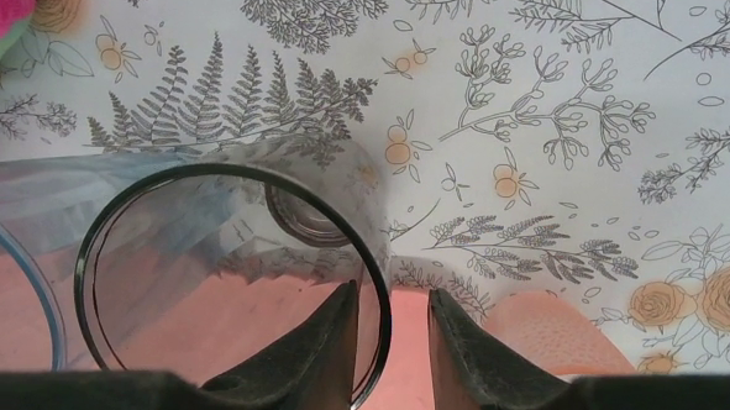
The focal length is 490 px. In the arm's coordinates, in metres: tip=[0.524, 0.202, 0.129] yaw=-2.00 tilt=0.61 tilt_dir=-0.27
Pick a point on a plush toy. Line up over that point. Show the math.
Plush toy: at (22, 1)
Spot straight below the gripper: (419, 215)
Error right in the picture ~ -0.172 m
Error up in the picture ~ 0.100 m
Picture right, in the arm's axes = (cos(yaw), sin(yaw)) = (cos(-2.00), sin(-2.00)) = (-0.416, -0.909)
Picture up, in the arm's axes = (-sin(yaw), cos(yaw)) = (0.909, -0.416)
Move = error right * picture right + error up * picture up = -0.172 * (-0.416, -0.909) + 0.100 * (0.909, -0.416) = (0.162, 0.115) m
Goal = tip + move = (0.524, 0.202) + (0.162, 0.115) = (0.686, 0.317) m
Distance to move = sqrt(0.162**2 + 0.115**2) = 0.199 m
Already lined up (within 0.02 m)? 0.199 >= 0.02, so no
